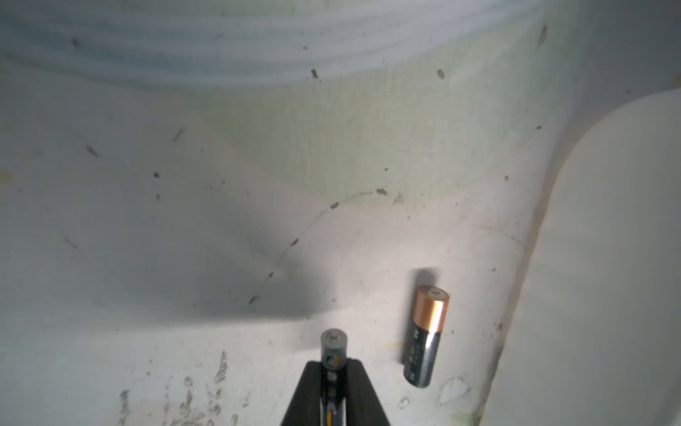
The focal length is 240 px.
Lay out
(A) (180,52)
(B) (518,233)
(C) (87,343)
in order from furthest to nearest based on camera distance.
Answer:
(B) (518,233) > (C) (87,343) > (A) (180,52)

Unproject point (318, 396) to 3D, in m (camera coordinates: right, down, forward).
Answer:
(-0.005, 0.049, 0.074)

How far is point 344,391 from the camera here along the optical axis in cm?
8.7

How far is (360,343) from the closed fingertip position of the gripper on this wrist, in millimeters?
31

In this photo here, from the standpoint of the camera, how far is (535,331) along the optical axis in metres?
0.117

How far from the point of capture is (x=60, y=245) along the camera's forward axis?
0.086 meters

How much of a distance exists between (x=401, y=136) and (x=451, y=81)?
0.028m

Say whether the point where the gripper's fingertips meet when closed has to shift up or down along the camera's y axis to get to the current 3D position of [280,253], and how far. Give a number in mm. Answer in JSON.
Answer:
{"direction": "up", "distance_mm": 40}

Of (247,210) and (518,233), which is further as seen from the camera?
(518,233)

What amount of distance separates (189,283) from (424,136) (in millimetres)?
113

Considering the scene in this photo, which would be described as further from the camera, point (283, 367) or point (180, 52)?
point (283, 367)

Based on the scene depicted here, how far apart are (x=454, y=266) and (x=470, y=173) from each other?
1.70 inches

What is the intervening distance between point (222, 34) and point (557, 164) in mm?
151

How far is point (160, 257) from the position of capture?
0.094m

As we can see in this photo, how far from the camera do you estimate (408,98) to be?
0.309ft

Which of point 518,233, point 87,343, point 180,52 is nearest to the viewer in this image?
point 180,52

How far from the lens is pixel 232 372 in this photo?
0.374ft

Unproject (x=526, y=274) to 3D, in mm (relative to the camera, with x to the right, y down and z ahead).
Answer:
(102, 23, 125)

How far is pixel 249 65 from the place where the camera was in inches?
3.21

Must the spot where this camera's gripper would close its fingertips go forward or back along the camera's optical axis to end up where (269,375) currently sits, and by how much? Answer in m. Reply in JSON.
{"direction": "forward", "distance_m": 0.023}

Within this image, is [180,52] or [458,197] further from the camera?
[458,197]

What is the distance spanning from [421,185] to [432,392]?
118mm

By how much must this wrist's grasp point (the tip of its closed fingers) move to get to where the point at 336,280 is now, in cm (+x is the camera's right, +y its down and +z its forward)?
(0.1, -2.7, 1.5)

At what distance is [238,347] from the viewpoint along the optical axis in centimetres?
11.1

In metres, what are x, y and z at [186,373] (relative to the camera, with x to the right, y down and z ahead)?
(-0.067, 0.063, 0.110)

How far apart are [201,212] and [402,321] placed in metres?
0.105

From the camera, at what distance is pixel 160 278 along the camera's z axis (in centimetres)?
9.6
